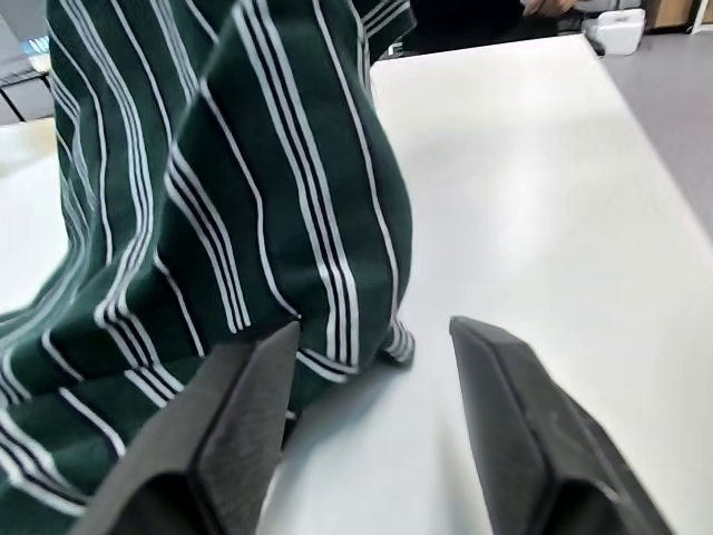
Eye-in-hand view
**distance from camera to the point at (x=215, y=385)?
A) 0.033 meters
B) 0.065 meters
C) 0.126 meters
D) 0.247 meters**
B)

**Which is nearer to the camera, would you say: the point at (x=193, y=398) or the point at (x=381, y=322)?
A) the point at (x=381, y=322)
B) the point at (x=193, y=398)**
B)

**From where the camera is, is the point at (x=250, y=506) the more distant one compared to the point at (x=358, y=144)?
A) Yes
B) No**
B)

